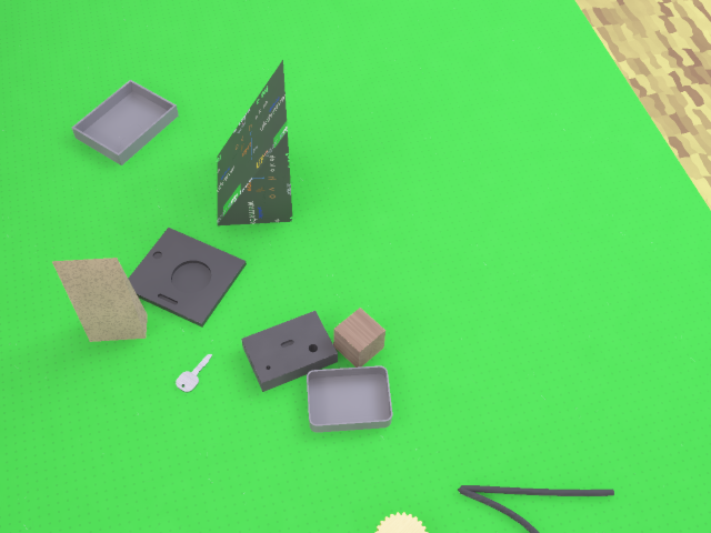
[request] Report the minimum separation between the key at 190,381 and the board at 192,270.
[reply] 38 mm
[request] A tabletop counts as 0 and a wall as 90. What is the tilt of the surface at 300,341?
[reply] 0°
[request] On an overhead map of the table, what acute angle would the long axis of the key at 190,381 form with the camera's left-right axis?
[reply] 56°
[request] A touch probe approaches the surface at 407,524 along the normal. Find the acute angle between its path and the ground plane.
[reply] 90°
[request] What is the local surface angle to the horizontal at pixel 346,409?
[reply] 0°
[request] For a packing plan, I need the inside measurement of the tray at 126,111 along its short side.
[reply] 77 mm
